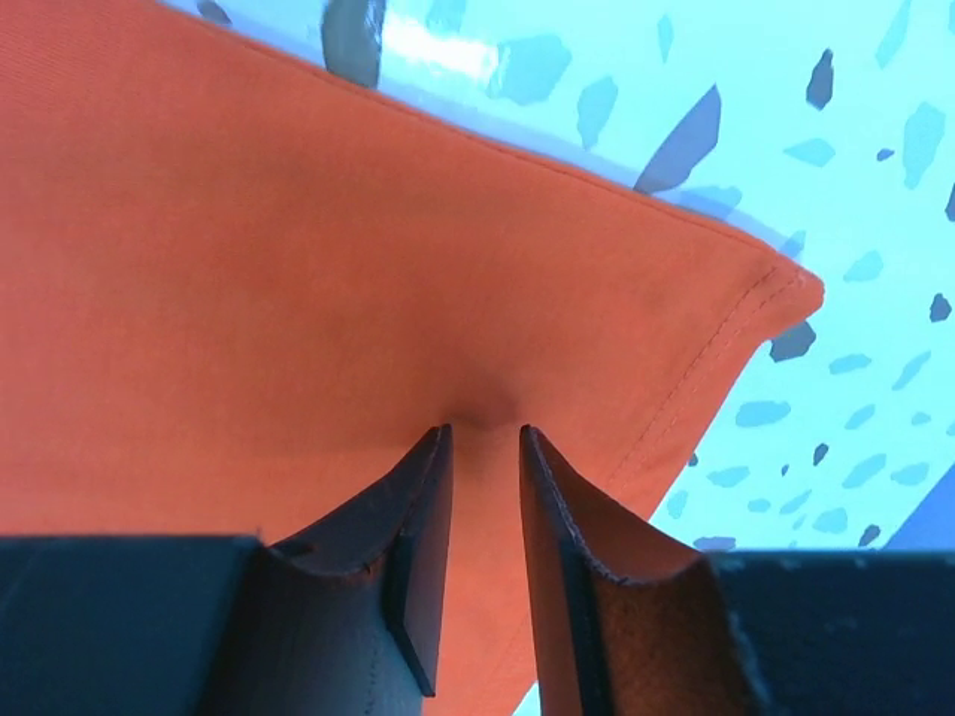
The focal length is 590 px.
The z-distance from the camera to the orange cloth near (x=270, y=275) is 12.3 cm.
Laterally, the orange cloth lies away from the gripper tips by 4.4 cm left.
